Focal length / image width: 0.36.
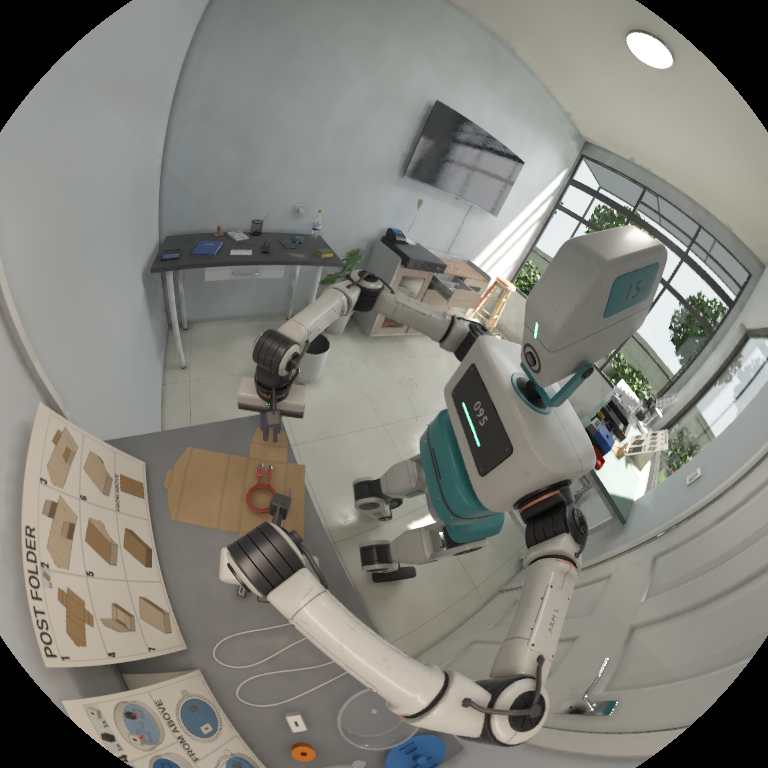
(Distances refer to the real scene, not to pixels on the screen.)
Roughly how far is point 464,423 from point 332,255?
147.9 cm

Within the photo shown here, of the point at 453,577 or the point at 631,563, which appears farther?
the point at 453,577

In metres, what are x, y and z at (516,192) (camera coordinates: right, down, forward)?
(1.427, -2.062, 2.243)

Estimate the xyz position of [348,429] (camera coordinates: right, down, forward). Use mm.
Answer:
(-224, 287, 1721)

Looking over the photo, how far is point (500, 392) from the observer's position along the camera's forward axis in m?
0.44

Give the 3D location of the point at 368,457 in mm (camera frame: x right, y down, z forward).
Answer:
(-94, 444, 1629)

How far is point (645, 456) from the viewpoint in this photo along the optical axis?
1132 mm

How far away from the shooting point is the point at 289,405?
47.9 centimetres

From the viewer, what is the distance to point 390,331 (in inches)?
98.10

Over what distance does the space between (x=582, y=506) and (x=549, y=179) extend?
3.45m

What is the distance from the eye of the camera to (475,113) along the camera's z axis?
1.41m

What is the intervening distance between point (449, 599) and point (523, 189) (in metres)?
3.66

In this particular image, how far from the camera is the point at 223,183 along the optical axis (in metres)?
1.21

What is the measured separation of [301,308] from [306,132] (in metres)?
1.48

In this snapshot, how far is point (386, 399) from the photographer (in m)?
2.01

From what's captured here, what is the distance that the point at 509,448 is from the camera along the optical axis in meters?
0.40

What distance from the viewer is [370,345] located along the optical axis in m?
2.39

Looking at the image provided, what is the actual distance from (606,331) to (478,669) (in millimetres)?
1115

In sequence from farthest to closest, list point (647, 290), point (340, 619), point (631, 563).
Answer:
point (631, 563) > point (647, 290) > point (340, 619)

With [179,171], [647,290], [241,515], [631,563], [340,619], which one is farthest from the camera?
[179,171]

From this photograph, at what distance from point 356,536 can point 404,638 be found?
609 millimetres

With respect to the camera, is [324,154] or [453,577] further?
[324,154]

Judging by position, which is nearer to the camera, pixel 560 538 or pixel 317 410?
pixel 560 538
